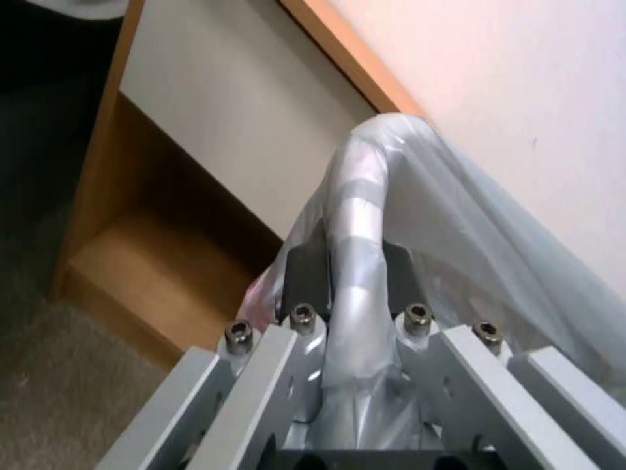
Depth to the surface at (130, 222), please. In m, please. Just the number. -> 0.506
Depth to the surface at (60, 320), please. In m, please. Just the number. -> 0.431
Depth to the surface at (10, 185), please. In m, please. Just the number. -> 0.472
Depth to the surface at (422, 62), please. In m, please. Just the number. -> 0.586
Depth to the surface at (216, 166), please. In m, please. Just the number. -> 0.333
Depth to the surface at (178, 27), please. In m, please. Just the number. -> 0.287
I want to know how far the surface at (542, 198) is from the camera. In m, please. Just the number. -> 0.649
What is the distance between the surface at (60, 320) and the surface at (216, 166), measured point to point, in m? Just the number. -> 0.300
